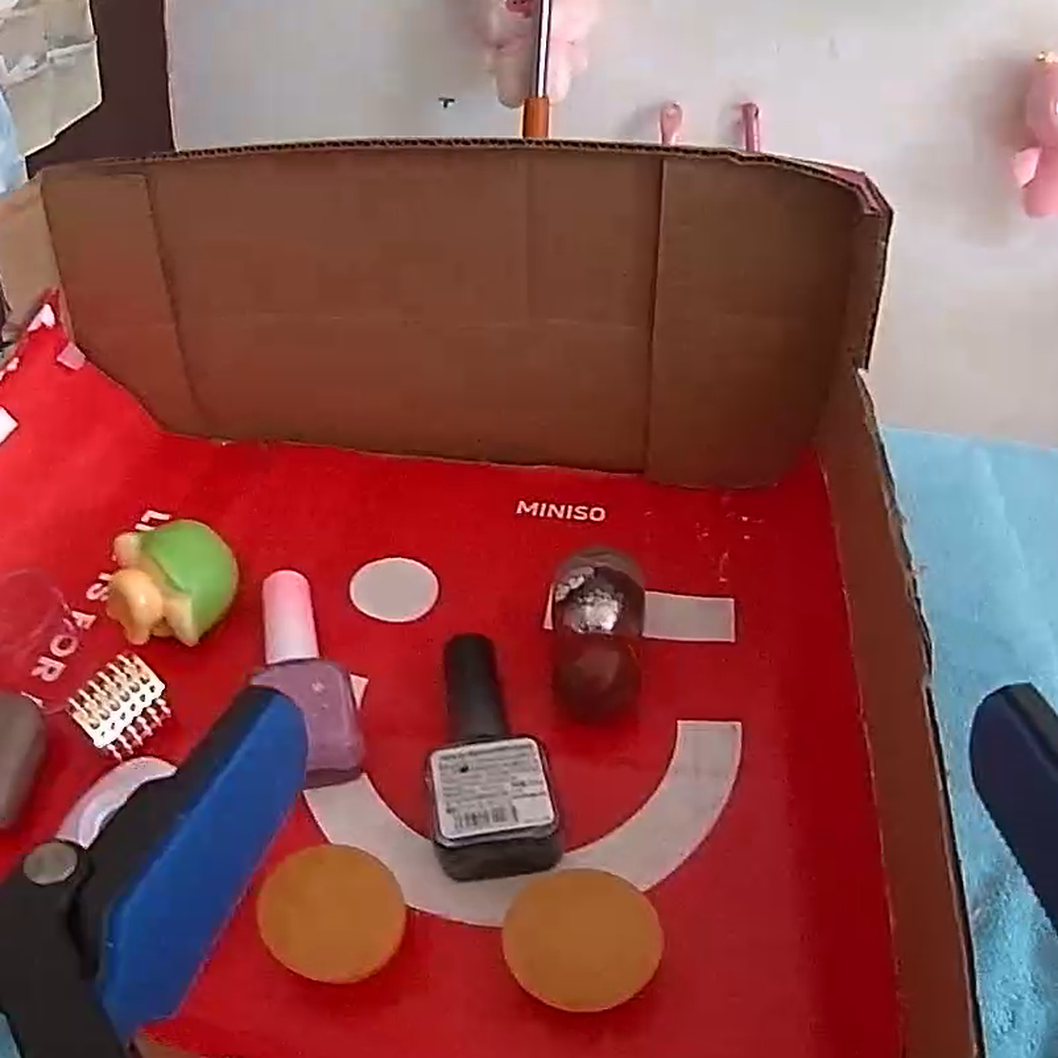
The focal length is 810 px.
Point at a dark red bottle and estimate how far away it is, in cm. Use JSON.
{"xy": [596, 647], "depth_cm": 23.4}
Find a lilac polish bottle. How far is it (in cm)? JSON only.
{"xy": [306, 677], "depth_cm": 21.5}
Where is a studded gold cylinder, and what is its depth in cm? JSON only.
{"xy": [122, 702], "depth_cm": 19.5}
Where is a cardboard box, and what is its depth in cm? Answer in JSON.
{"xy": [879, 468], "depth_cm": 21.9}
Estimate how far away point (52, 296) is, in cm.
29.1
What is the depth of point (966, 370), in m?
1.201
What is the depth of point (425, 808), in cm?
20.7
